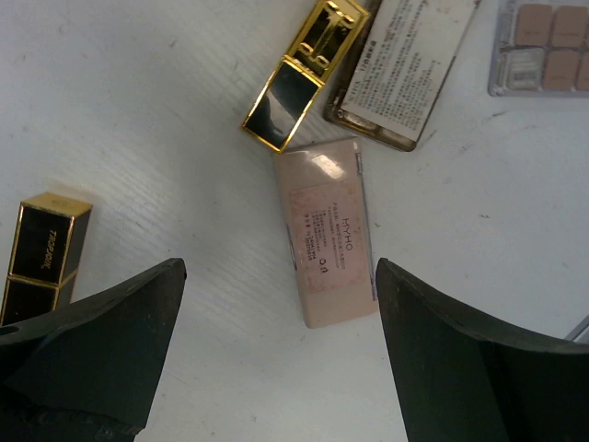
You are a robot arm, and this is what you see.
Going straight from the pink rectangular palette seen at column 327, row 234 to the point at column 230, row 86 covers 9.1 cm.
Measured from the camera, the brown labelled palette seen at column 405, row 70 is 17.7 cm away.
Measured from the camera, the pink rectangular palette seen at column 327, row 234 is 19.7 cm away.
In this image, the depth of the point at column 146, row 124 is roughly 17.7 cm.
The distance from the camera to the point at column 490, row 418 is 6.7 cm.
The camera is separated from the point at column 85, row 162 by 17.7 cm.
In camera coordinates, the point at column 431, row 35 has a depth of 17.6 cm.
